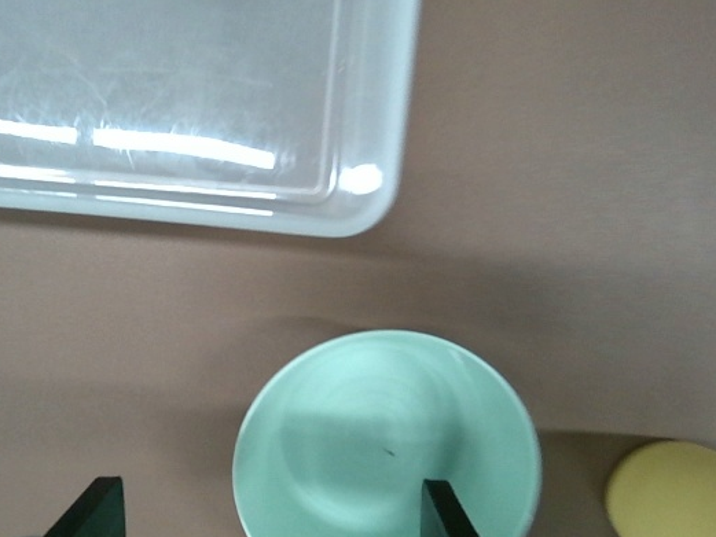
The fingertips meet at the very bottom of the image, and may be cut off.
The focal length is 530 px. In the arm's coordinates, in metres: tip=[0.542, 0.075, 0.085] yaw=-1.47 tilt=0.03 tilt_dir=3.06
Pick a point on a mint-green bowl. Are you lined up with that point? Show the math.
Mint-green bowl: pixel (375, 412)
Going straight down, the gripper lands at: (284, 425)
Offset right in the picture: about 0.043 m
Offset up in the picture: about 0.005 m
Picture right, in the arm's axes = (cos(yaw), sin(yaw)) = (cos(-1.47), sin(-1.47)) = (0.101, -0.995)
Picture up, in the arm's axes = (-sin(yaw), cos(yaw)) = (0.995, 0.101)
Move = offset right * picture right + offset up * picture up = 0.043 * (0.101, -0.995) + 0.005 * (0.995, 0.101) = (0.009, -0.042) m
Goal = tip + move = (0.542, 0.075) + (0.009, -0.042) = (0.551, 0.033) m
Distance to move = sqrt(0.009^2 + (-0.042)^2) = 0.043 m
Lined up (within 0.02 m)? 0.043 >= 0.02, so no
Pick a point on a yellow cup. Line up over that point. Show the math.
Yellow cup: pixel (675, 490)
Going straight down, the gripper lands at: (284, 425)
Offset right in the picture: about 0.160 m
Offset up in the picture: about -0.018 m
Picture right, in the arm's axes = (cos(yaw), sin(yaw)) = (cos(-1.47), sin(-1.47)) = (0.101, -0.995)
Picture up, in the arm's axes = (-sin(yaw), cos(yaw)) = (0.995, 0.101)
Move = offset right * picture right + offset up * picture up = 0.160 * (0.101, -0.995) + (-0.018) * (0.995, 0.101) = (-0.002, -0.161) m
Goal = tip + move = (0.542, 0.075) + (-0.002, -0.161) = (0.540, -0.086) m
Distance to move = sqrt((-0.002)^2 + (-0.161)^2) = 0.161 m
Already lined up (within 0.02 m)? 0.161 >= 0.02, so no
